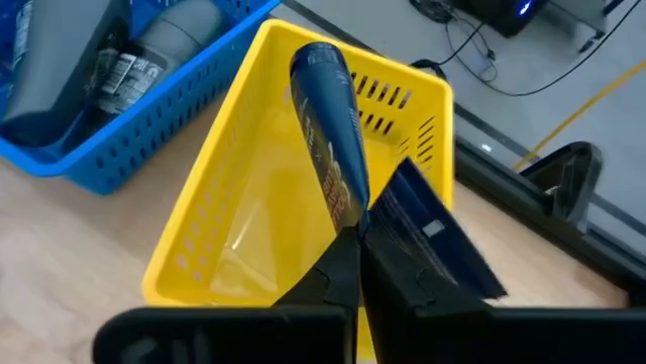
(1) Which is closer: point (458, 25), the far-edge yellow tray at (232, 218)? Reply in plain English.
Solution: the far-edge yellow tray at (232, 218)
(2) Depth-wise, how much farther is point (14, 312) than point (537, 325)? (in millimeters) Reply in plain English.
Solution: 107 mm.
(3) What's farther from the viewpoint: point (332, 285) or point (537, 218)? Reply in plain English.
Solution: Probably point (537, 218).
(4) How far would I have to move to get from point (136, 303) to the far-edge yellow tray at (232, 218) in a straight line? (in millimeters) Reply in plain English.
Solution: About 60 mm apart.
(5) I'd like the distance from the camera to point (136, 303). (in millimeters) Reply in plain English.
Solution: Looks like 154 mm.
(6) Between point (332, 285) and point (458, 25), how far is it? (in millimeters) Reply in plain English.
Solution: Close to 2169 mm.
(7) Guess how far point (213, 93) is from the lens. (in millimeters) Reply in plain English.
Solution: Somewhere near 196 mm.
(8) Please estimate how far point (14, 312) lies from point (537, 325). (in millimeters) Reply in plain English.
Solution: Roughly 195 mm.
